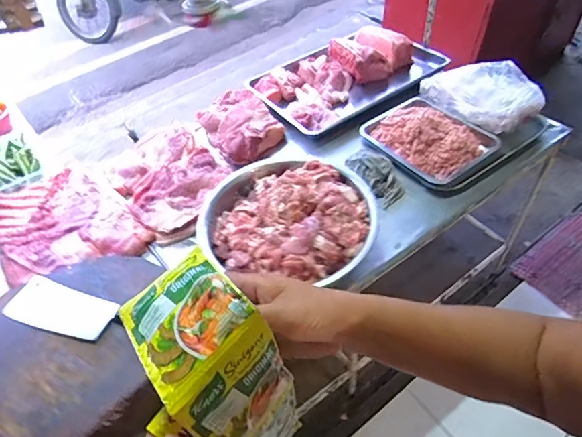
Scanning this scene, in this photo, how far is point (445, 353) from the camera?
0.387 meters

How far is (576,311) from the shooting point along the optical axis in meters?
1.541

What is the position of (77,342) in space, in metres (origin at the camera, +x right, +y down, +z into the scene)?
(-0.381, 0.220, 0.754)

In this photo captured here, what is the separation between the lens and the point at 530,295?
5.221ft

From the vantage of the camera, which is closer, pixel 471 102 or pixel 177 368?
pixel 177 368

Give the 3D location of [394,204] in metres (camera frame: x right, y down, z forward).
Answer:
(0.254, -0.035, 1.036)

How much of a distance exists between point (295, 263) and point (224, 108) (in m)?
0.681

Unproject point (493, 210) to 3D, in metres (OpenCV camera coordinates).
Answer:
(0.914, -0.035, 1.903)

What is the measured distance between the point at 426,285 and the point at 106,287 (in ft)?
4.530

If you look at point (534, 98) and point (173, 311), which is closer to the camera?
point (173, 311)

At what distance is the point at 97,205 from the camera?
1.075m

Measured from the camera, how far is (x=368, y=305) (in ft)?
1.233

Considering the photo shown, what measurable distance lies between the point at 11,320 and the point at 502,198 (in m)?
1.914

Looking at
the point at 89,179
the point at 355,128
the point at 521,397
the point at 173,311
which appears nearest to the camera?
the point at 173,311

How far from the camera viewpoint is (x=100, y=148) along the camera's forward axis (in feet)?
8.274

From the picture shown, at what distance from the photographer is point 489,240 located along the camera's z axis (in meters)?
1.740

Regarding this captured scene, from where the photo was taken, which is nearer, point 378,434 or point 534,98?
point 534,98

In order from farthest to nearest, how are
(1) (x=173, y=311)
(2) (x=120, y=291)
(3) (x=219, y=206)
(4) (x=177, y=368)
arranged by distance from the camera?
(3) (x=219, y=206), (2) (x=120, y=291), (1) (x=173, y=311), (4) (x=177, y=368)

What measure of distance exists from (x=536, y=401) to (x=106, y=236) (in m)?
0.916

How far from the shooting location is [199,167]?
1.103 m

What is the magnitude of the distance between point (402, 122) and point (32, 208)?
984 mm

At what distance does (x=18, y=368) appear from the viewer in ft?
2.390

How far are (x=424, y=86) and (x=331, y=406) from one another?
103.4 cm
